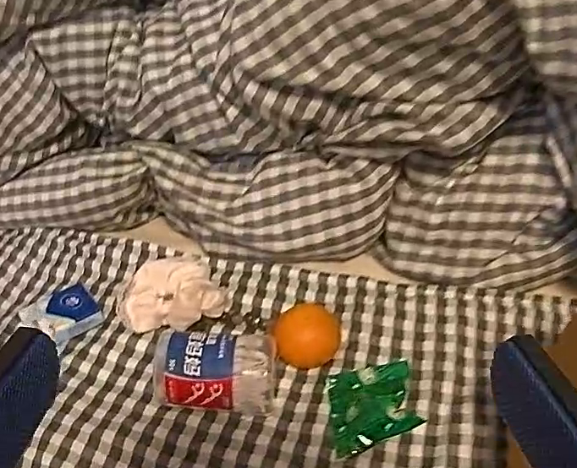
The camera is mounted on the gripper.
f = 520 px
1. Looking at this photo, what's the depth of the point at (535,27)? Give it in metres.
0.330 metres.
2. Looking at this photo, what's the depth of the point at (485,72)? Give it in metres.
0.399 metres.
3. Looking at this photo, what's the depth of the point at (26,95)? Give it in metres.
0.518 metres.
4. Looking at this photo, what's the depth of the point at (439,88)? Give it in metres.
0.417 metres.
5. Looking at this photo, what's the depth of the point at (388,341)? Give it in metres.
0.443 metres.
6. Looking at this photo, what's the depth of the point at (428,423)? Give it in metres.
0.375 metres.
